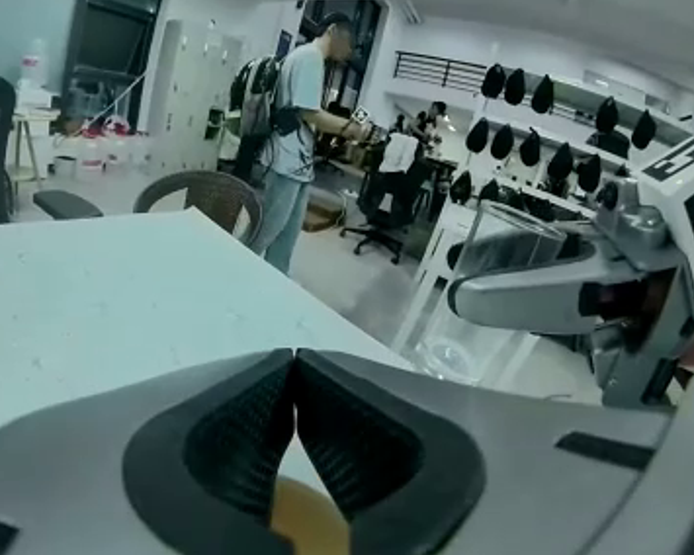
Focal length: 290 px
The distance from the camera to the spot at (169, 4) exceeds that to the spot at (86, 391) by one hundred seventy-three centimetres.
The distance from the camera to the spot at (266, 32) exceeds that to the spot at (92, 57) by one hundred thirty-seven centimetres.
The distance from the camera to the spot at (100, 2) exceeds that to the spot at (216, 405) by one hundred forty-three centimetres.
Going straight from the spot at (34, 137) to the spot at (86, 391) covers three hundred centimetres.
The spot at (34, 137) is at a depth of one hundred forty-seven centimetres.
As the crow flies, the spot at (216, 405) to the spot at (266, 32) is four hundred eighty centimetres.
